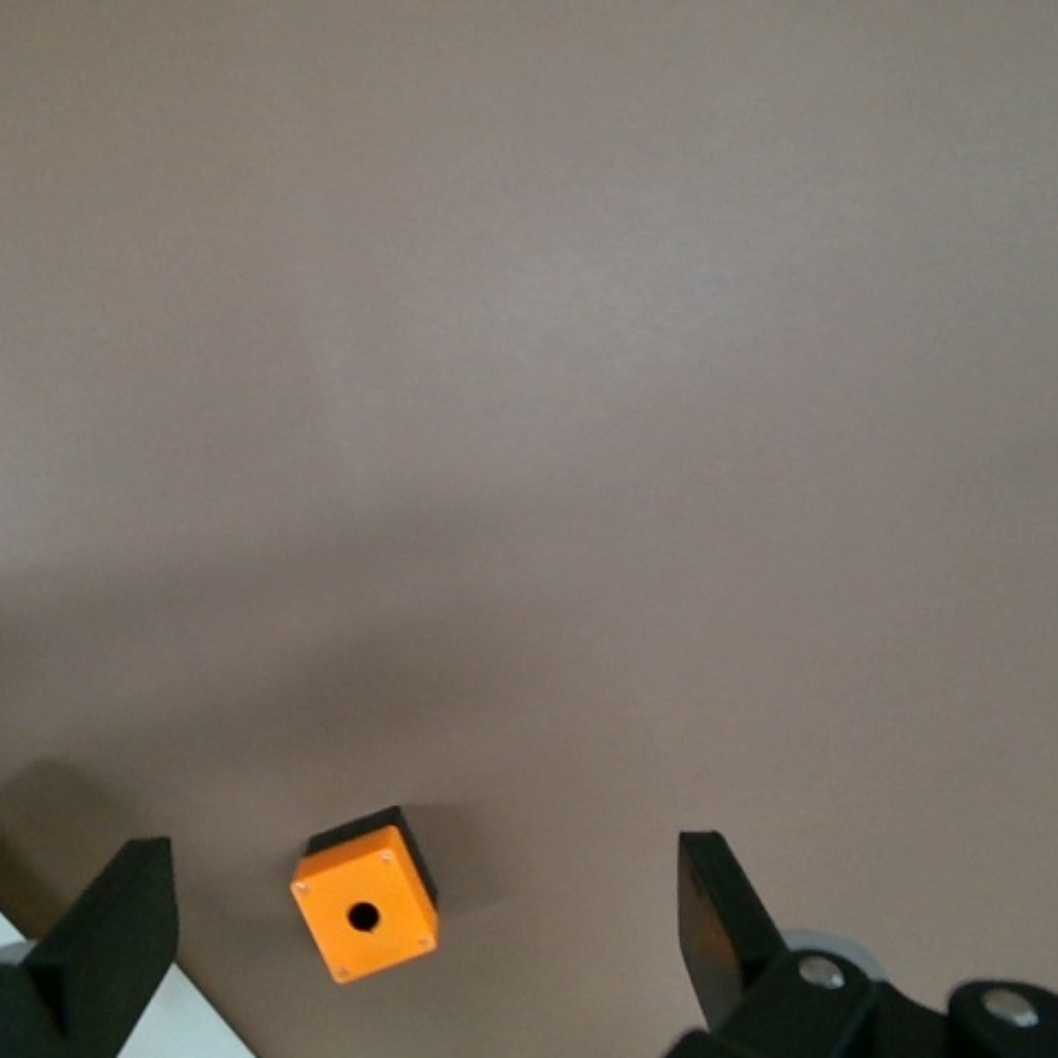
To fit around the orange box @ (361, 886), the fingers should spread 8.3 centimeters.
